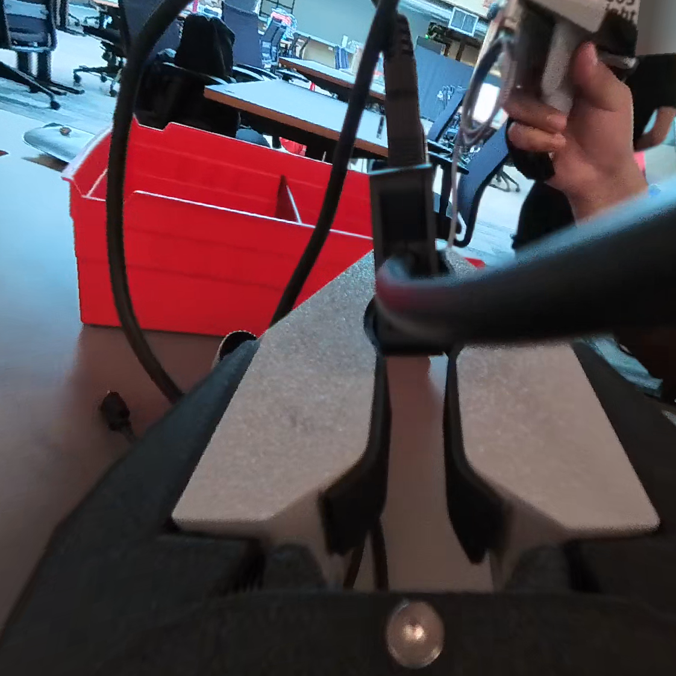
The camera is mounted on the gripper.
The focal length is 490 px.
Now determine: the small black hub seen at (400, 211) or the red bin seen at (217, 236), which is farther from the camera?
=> the red bin
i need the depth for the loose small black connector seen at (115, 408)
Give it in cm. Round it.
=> 29 cm
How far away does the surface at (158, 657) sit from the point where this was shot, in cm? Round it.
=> 5 cm
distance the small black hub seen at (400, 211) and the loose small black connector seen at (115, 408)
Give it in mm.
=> 240 mm
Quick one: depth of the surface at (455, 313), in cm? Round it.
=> 6 cm
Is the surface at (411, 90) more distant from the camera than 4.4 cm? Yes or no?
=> yes
